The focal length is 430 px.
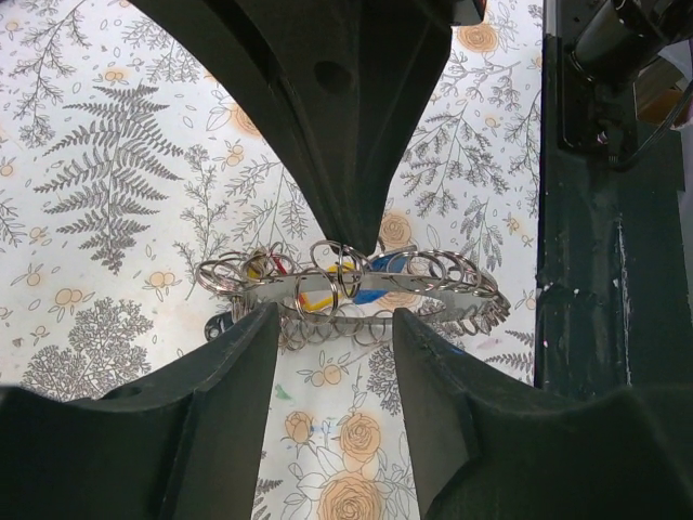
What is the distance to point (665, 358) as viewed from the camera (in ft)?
1.019

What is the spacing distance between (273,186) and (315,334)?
116mm

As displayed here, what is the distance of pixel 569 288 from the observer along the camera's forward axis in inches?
12.70

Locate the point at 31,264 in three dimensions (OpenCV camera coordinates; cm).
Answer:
(-20.6, 0.1, 28.2)

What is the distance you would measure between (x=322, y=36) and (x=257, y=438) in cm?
9.9

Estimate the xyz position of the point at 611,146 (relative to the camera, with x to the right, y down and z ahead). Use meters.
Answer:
(0.236, -0.101, 0.363)

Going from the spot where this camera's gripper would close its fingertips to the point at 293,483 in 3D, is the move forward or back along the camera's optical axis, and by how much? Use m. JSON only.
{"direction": "forward", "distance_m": 0.108}

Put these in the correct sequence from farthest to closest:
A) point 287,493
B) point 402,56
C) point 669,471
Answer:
point 287,493 > point 402,56 > point 669,471

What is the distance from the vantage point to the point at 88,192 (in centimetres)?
30.3

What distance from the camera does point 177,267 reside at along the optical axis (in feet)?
0.961

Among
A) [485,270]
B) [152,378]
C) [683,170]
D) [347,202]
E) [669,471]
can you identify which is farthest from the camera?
[683,170]

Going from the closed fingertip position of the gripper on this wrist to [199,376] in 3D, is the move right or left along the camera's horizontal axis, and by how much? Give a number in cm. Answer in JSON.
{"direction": "left", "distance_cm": 2.6}

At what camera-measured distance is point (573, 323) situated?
1.031 feet

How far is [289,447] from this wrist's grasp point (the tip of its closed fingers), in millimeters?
153

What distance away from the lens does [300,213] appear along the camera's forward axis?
0.316 metres

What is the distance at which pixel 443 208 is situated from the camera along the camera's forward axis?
33.1 centimetres

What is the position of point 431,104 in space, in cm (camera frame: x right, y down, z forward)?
(8.0, -13.7, 36.3)

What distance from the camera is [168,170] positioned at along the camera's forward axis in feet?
1.036

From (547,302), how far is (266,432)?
22.2 centimetres

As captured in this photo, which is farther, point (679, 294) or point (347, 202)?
point (679, 294)

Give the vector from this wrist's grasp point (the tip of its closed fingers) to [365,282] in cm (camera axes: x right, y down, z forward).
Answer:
(1.2, -1.1, 1.2)

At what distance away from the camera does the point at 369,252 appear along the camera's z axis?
0.153 meters

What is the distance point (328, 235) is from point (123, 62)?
300mm

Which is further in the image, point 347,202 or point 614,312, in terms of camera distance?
point 614,312

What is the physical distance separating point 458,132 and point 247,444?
1.059 feet

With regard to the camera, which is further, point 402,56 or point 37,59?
point 37,59

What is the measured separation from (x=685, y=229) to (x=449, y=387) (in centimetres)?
38.8
